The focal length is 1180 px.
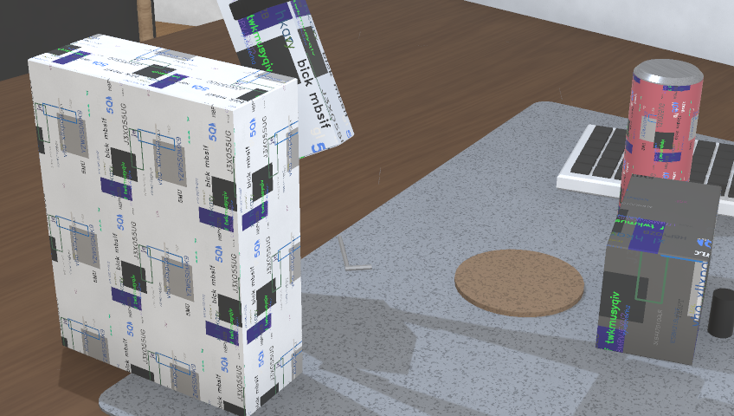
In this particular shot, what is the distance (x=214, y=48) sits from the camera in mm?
1379

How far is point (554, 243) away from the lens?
94.0cm

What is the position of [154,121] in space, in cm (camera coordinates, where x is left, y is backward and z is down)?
(12.1, -67.3, -4.9)

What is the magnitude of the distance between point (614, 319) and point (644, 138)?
19.1cm

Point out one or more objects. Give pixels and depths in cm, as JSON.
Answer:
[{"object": "coaster", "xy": [518, 282], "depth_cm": 87.4}]

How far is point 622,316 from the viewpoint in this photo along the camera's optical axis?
2.577 feet

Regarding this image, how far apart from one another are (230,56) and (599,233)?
0.560m

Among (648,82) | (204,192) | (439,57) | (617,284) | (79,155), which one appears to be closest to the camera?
(204,192)

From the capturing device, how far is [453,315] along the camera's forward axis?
840 millimetres

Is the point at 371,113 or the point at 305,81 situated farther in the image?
the point at 371,113

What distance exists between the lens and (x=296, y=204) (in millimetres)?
716

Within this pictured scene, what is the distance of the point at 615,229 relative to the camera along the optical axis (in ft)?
2.585

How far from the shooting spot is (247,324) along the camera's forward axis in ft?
2.302

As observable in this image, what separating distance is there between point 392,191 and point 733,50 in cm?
52.1

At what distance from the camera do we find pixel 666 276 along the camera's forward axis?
2.503 ft

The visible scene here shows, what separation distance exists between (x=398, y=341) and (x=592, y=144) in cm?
36.1

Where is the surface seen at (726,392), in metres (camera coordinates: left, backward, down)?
(-0.230, -0.757, 0.118)
